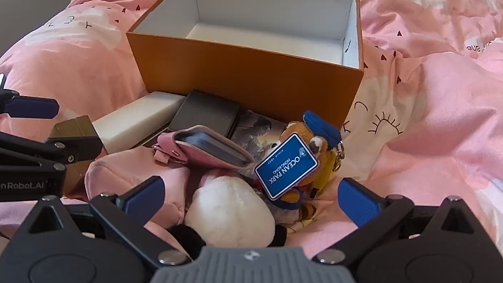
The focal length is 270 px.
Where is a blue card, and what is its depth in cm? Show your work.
Location: (292, 160)
Edges: (272, 152), (297, 183)
Size in pixels = sqrt((297 - 272)^2 + (183 - 152)^2) = 40 px
Physical size ≈ 3.8 cm
Distance = focal length * physical size / size in pixels = 270 * 3.8 / 40 = 25.6 cm
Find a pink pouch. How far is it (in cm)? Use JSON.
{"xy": [171, 147], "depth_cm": 26.5}
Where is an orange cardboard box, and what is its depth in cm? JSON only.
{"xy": [249, 37], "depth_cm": 48.7}
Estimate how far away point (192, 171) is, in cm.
28.5
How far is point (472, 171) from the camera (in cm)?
24.3
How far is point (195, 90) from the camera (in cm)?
36.4
